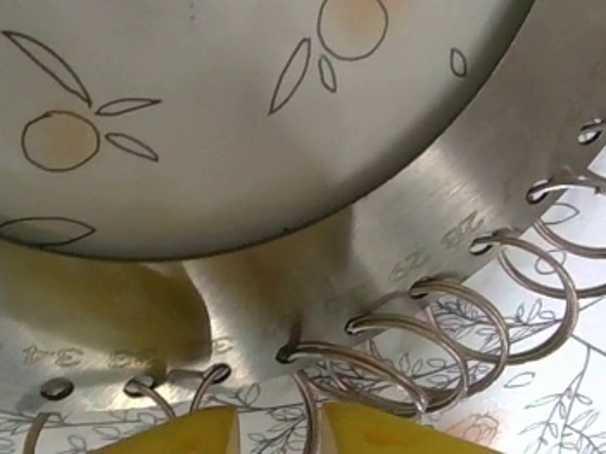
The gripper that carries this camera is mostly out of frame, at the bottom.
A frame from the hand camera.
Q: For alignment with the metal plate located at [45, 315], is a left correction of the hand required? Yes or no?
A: yes
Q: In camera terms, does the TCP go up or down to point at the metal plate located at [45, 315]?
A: up
